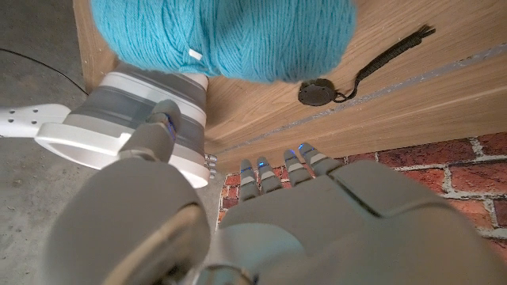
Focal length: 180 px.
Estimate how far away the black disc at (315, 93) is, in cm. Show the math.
Actual size ~ 6.7 cm
Edges: (298, 93), (335, 93)
Size in pixels = 335 - 298 = 37 px
Distance = focal length * actual size / size in pixels = 180 * 6.7 / 37 = 32.6 cm
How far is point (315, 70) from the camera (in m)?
0.189
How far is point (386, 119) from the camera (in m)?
0.405
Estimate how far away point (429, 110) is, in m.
0.358
